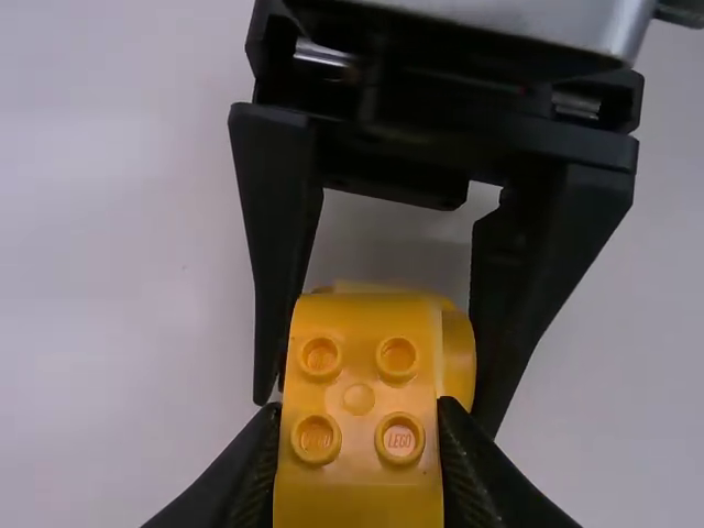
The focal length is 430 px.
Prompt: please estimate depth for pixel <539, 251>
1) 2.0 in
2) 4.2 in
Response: 2

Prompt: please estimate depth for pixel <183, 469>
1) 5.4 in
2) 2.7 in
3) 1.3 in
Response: 1

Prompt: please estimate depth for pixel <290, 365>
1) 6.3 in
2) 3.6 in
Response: 2

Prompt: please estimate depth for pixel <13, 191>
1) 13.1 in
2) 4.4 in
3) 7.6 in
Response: 3

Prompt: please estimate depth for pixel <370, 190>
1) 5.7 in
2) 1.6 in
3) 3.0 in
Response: 1

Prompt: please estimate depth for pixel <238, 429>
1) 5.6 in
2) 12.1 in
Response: 1

